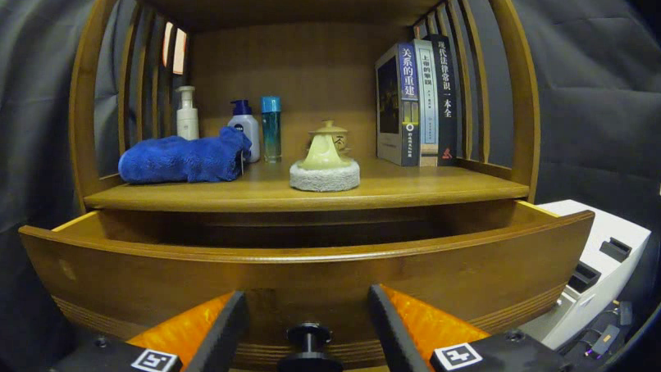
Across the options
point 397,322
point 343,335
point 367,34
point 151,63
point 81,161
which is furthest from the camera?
point 367,34

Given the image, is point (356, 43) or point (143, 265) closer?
point (143, 265)

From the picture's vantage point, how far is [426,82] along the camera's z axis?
1.346 ft

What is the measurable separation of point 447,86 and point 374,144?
0.248 meters

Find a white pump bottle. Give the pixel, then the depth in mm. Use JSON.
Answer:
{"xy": [188, 115], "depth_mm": 471}

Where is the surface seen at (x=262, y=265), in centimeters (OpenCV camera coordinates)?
(-3.7, 5.0, 13.7)

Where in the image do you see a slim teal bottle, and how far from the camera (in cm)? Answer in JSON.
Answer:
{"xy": [271, 128], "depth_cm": 51.2}

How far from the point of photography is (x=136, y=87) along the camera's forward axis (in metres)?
0.329

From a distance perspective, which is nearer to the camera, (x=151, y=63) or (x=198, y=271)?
(x=198, y=271)

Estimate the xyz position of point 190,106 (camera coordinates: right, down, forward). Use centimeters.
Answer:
(-28.4, -18.9, 47.7)

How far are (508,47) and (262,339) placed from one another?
45.7 cm

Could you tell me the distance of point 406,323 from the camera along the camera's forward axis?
0.103 m

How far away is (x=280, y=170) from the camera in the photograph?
41.9 cm

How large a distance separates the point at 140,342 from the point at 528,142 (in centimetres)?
40.6

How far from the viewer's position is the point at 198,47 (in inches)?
20.14

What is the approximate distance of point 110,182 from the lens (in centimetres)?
27.8

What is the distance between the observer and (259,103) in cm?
56.9

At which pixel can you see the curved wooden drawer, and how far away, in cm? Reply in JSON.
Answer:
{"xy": [302, 274], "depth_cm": 14.1}

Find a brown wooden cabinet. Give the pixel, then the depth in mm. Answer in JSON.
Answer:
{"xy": [302, 86], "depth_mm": 570}

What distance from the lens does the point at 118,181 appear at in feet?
0.971

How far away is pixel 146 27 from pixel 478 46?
22.28 inches
